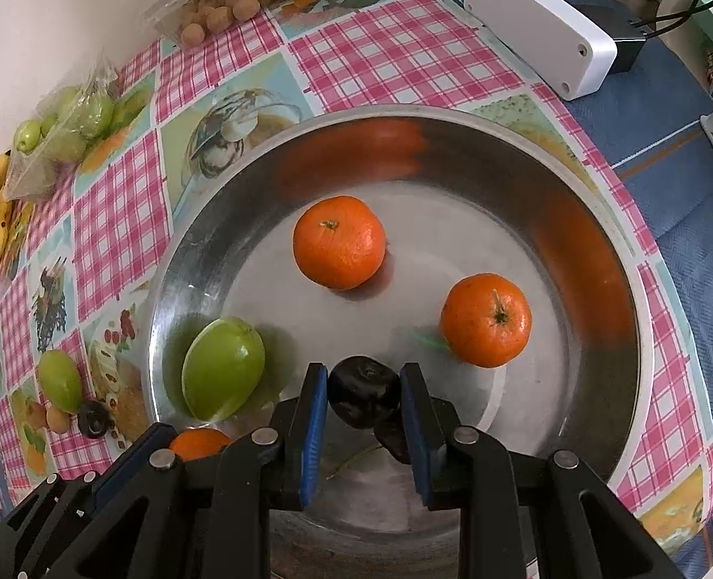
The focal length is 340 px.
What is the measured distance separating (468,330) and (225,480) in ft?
0.310

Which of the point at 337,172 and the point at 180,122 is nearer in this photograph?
the point at 337,172

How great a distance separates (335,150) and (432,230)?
60mm

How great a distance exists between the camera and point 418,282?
153mm

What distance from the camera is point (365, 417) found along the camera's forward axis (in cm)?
11.9

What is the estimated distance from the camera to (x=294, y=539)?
131 millimetres

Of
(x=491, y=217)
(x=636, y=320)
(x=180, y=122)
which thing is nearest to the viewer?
(x=636, y=320)

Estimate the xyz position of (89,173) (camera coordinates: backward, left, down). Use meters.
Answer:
(-0.235, 0.259, -0.112)

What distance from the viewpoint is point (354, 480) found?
0.467 ft

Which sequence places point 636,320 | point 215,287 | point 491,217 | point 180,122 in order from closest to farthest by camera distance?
point 636,320 → point 491,217 → point 215,287 → point 180,122

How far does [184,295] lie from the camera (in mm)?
158

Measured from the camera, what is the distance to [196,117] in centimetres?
20.8

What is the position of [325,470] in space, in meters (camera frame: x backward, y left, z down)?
(-0.146, 0.015, 0.088)

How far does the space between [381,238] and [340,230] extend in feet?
0.061

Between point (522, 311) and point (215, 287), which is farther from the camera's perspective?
point (215, 287)

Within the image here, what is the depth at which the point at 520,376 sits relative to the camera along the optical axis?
0.443 feet

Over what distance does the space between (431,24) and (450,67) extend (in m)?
0.049

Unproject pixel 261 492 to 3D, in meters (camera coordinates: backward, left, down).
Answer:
(-0.061, 0.021, 0.044)

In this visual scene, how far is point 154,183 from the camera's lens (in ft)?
0.674

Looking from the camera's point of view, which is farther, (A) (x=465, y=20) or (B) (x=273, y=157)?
(A) (x=465, y=20)

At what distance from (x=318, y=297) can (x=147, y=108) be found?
24.7 centimetres

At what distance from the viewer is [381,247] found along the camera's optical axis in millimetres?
138

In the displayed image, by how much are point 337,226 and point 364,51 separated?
0.147 metres
